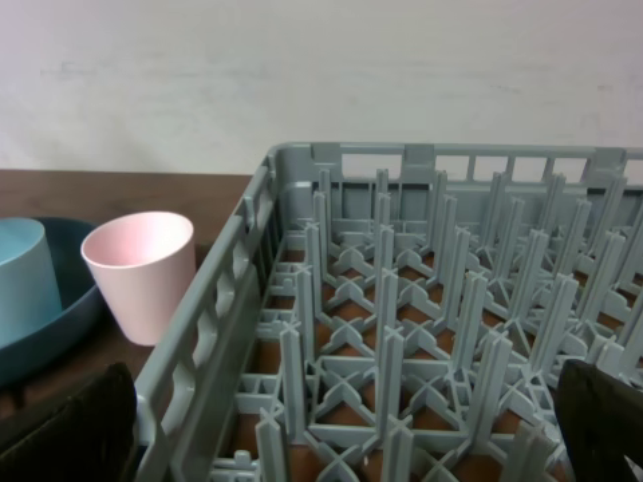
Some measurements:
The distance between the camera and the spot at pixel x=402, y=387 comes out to 287mm.
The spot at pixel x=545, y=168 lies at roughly 420mm from the camera.
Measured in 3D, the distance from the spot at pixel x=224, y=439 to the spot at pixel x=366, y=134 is 428mm.
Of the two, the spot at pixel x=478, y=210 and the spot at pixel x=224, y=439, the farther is the spot at pixel x=478, y=210.
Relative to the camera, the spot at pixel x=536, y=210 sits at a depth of 419mm.
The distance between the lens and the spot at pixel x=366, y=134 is 577mm.
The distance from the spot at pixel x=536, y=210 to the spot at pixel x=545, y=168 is 44mm.
